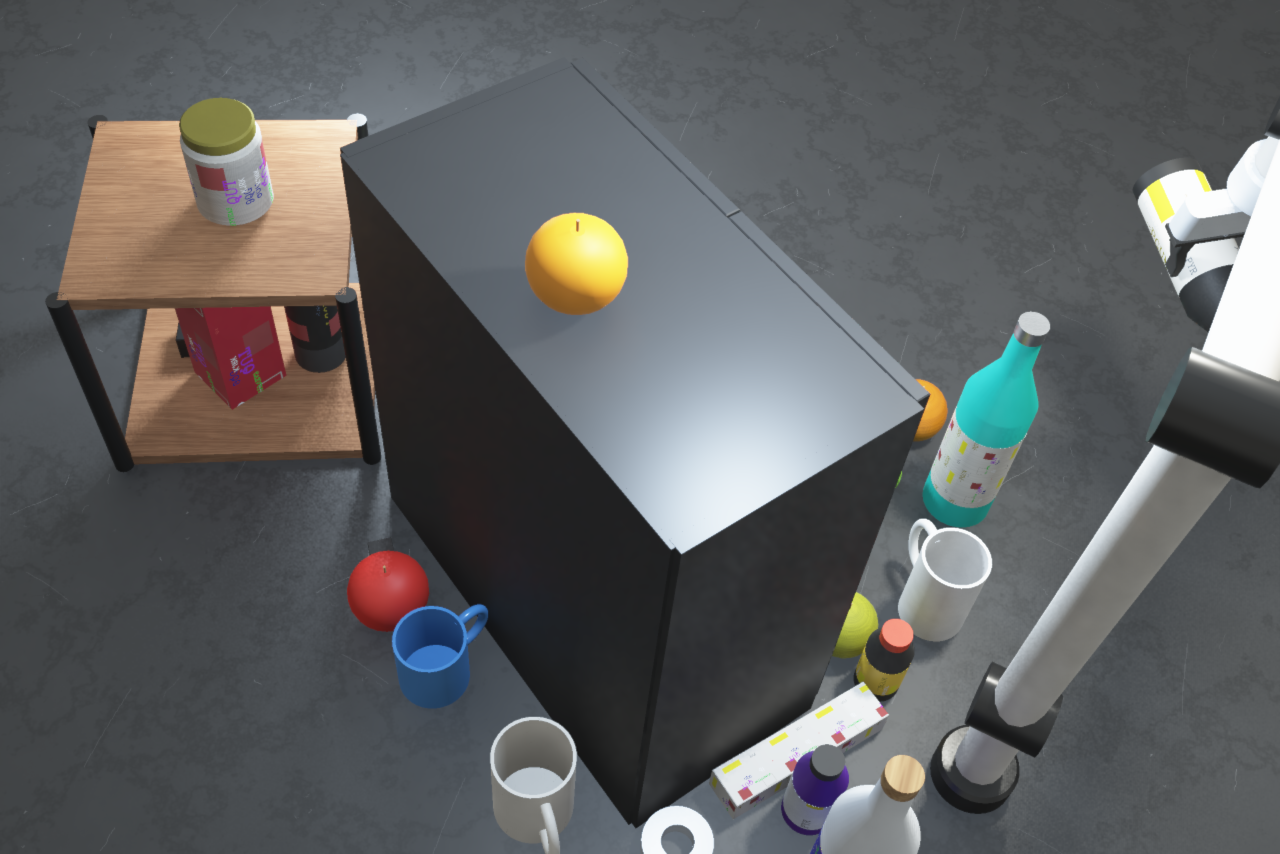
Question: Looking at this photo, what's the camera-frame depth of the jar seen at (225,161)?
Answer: 1.28 m

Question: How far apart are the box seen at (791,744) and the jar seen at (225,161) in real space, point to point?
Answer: 0.77 m

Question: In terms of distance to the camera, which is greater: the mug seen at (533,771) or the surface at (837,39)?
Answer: the surface at (837,39)

